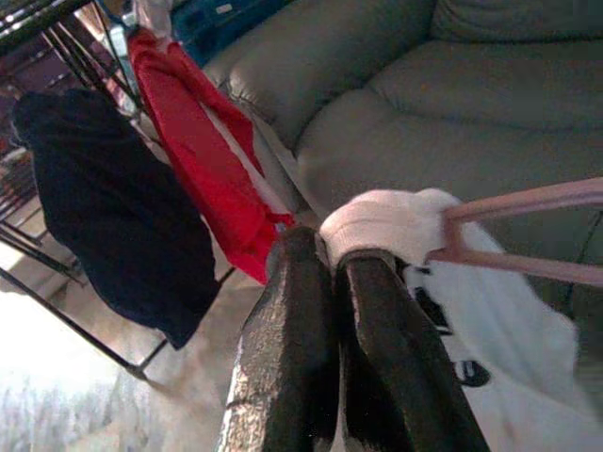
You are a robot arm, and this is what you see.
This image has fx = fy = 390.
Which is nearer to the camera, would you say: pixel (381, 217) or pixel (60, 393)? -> pixel (381, 217)
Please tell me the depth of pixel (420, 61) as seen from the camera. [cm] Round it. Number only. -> 82
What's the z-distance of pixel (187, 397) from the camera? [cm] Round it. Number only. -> 97
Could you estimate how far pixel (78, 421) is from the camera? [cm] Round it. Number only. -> 107
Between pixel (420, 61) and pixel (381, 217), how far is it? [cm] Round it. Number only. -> 83
